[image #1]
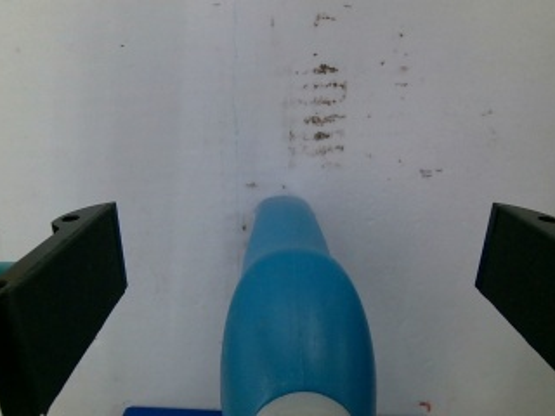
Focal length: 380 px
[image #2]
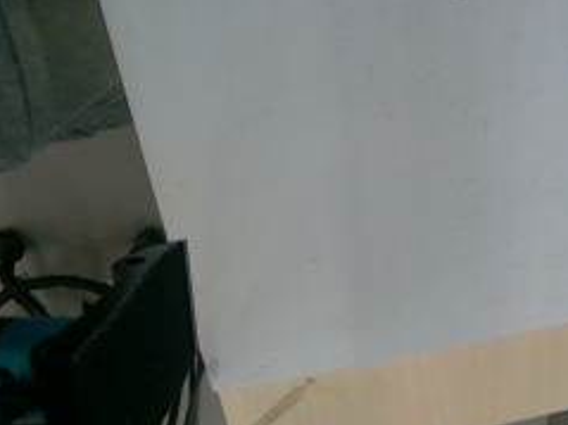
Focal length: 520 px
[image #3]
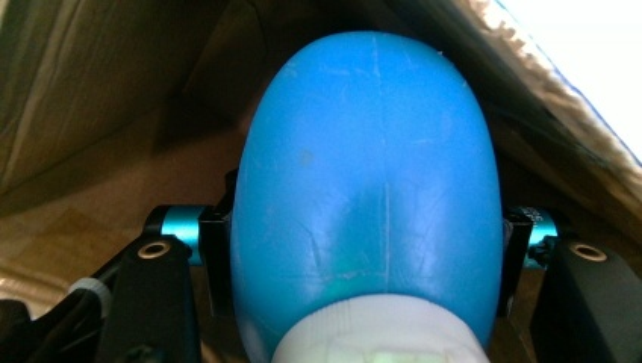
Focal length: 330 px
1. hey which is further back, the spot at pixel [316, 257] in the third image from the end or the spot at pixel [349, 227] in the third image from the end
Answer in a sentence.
The spot at pixel [349, 227] in the third image from the end is the farther one.
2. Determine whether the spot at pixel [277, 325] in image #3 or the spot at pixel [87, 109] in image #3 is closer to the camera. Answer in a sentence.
The spot at pixel [277, 325] in image #3 is closer to the camera.
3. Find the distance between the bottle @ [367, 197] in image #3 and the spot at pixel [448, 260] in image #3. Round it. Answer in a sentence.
I get 2 cm.
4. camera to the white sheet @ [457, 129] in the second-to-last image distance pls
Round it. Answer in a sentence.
It's 35 cm away.
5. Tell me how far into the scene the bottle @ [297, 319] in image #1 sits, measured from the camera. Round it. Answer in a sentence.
That's 12 cm.
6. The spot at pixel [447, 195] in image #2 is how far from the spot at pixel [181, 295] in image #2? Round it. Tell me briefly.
Close to 30 cm.
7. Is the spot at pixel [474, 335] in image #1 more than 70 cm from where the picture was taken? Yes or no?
No.
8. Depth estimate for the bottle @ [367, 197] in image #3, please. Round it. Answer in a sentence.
The bottle @ [367, 197] in image #3 sits about 7 cm away.
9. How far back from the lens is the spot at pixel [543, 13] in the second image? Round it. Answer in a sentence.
The spot at pixel [543, 13] in the second image sits about 33 cm away.
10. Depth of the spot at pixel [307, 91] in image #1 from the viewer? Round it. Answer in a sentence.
That's 26 cm.
